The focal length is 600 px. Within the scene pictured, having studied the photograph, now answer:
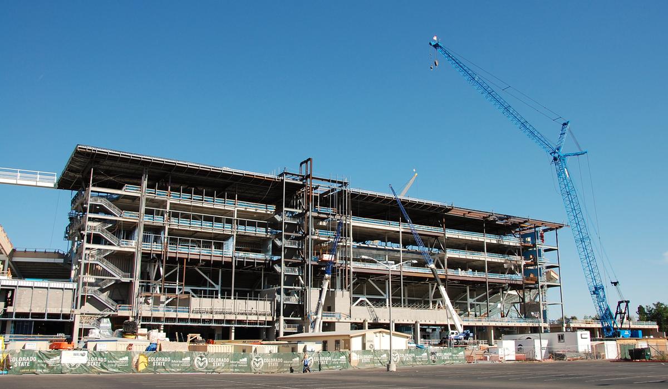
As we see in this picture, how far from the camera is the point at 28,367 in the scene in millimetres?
41656

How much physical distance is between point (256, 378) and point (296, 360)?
8.53 m

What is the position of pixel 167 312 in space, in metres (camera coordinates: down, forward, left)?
(15.65, 79.19, 22.09)

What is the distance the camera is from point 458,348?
220 ft

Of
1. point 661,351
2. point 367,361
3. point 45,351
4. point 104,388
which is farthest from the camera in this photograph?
point 661,351

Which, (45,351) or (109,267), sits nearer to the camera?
(45,351)

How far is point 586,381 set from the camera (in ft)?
116

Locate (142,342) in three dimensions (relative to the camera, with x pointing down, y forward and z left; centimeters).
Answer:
(1537, 6194, 1994)

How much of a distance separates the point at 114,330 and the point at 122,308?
3.69 metres

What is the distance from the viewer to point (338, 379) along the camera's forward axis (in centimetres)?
3966

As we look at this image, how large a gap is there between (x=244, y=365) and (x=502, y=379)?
68.7 ft

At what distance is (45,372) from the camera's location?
4222 centimetres

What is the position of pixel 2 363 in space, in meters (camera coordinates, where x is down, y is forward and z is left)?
(11.63, 41.16, 22.90)

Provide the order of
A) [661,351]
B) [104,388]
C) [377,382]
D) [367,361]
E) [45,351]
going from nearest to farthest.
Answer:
[104,388] < [377,382] < [45,351] < [367,361] < [661,351]

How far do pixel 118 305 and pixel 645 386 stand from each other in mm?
65637

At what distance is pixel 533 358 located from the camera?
78.9 metres

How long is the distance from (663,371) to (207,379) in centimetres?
3456

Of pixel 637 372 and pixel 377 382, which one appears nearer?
pixel 377 382

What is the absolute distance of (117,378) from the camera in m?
39.4

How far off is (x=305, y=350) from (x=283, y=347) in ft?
13.3

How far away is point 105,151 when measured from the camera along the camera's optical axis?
255 ft

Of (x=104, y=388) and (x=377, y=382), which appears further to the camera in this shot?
(x=377, y=382)

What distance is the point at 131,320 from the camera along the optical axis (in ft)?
252
